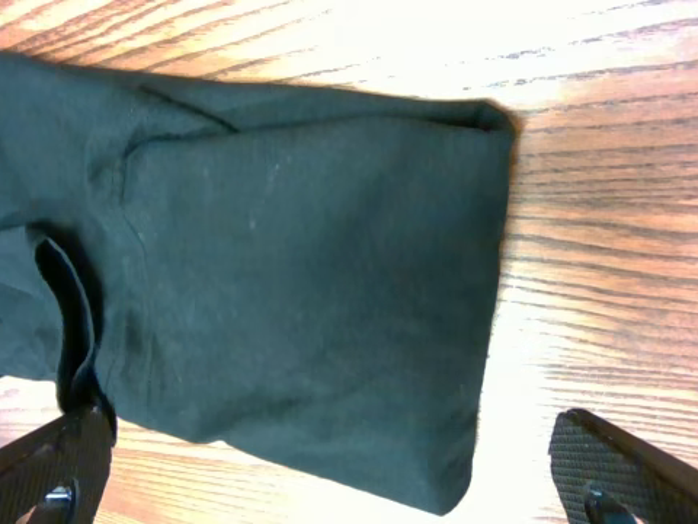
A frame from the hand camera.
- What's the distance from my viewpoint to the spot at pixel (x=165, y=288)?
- 9.3 inches
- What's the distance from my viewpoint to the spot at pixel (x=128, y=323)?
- 10.2 inches
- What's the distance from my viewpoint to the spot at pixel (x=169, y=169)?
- 8.3 inches
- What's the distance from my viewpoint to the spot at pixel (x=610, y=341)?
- 7.9 inches
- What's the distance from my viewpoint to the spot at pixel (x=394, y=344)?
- 8.2 inches
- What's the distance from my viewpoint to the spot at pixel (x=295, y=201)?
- 7.7 inches
